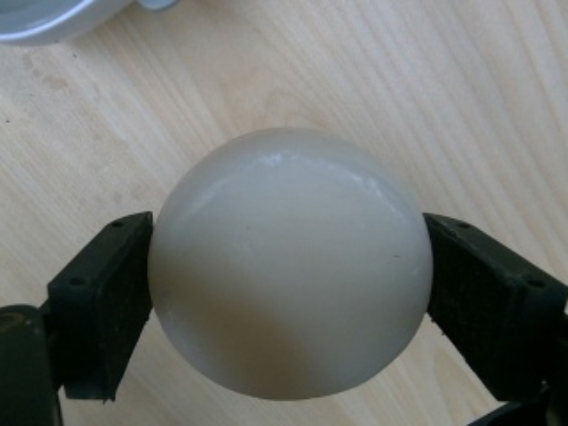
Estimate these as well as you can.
Depth estimate for the surface at (254, 375), please. Give it in centimeters. Round it. Leave out the unit.
9
Checking: how far is the white ball located at (288, 261) from my camera right now? Give it in centimeters. Round it. Leave out the unit.
8
From the surface at (212, 371), how far is the surface at (199, 240)? Give it in centimeters. Round it. Leave out the unit.
3
